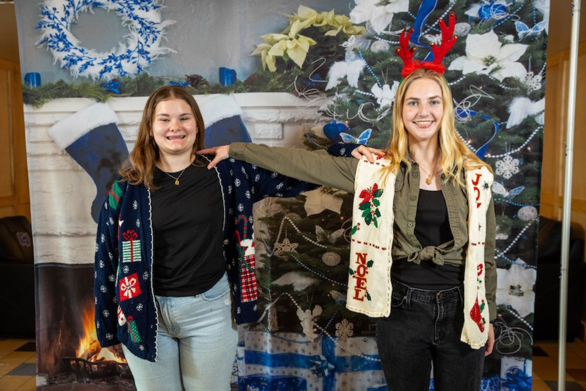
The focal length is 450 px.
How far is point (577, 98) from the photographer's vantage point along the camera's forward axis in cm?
250

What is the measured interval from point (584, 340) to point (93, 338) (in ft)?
9.95

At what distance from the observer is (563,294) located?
2.35m

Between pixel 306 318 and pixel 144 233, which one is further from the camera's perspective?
pixel 306 318

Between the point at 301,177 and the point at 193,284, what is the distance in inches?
21.7

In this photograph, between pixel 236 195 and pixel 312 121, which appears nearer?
pixel 236 195

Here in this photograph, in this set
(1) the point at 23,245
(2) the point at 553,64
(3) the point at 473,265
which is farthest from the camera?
(1) the point at 23,245

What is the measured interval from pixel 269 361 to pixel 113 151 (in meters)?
1.51

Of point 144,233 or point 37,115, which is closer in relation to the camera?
point 144,233

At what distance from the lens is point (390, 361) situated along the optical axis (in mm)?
1566

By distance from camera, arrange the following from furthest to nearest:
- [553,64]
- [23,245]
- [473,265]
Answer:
[23,245] > [553,64] > [473,265]

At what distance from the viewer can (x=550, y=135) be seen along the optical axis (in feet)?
7.80

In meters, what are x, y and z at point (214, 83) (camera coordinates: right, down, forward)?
(-0.43, -0.62, 2.46)

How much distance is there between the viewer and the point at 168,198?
5.28 feet

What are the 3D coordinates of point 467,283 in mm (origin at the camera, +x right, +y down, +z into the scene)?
(579, 292, 1485)

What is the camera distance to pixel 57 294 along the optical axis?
8.86 ft

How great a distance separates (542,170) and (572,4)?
85 centimetres

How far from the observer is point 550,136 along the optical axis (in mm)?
2377

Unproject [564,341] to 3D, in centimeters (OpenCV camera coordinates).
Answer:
(145, 78, 239)

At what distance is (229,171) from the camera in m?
1.71

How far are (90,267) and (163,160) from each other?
1363mm

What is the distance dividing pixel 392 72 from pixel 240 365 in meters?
1.84

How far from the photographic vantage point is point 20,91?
116 inches
